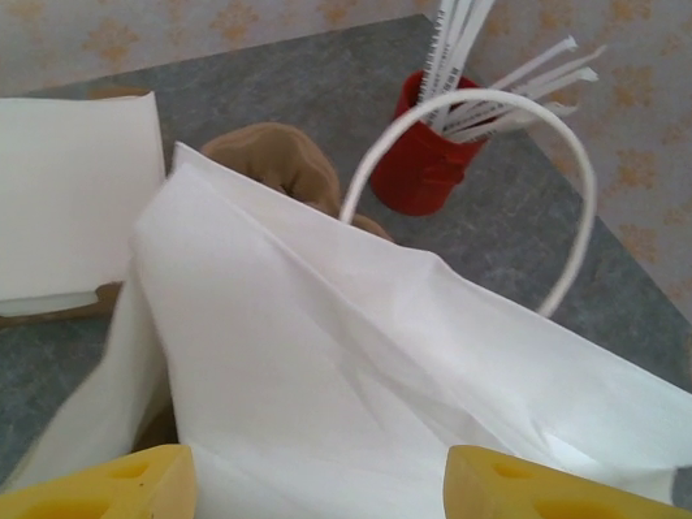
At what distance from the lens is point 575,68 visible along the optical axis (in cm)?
44.9

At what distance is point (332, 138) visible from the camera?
59.3 centimetres

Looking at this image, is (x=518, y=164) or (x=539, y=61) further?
(x=518, y=164)

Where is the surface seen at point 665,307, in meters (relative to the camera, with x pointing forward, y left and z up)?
(0.584, -0.352, -0.054)

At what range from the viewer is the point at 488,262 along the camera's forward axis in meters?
0.556

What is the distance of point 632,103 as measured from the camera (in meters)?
0.616

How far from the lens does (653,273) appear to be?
0.658 m

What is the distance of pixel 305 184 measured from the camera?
0.448 metres

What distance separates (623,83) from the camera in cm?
61.8

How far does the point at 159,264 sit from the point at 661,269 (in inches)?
25.57

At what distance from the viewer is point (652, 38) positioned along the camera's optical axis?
22.72 inches

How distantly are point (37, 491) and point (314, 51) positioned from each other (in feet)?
2.188

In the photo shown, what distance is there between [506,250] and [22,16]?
0.540 m

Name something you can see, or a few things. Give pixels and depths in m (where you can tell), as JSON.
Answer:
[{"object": "napkins", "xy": [26, 194], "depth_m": 0.399}, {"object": "carrier", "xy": [293, 357]}]

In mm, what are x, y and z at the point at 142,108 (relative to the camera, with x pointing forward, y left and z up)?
(468, 190, 141)

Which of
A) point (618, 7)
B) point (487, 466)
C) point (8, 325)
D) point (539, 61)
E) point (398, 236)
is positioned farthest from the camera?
point (618, 7)

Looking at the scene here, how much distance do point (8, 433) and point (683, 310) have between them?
72.0 cm
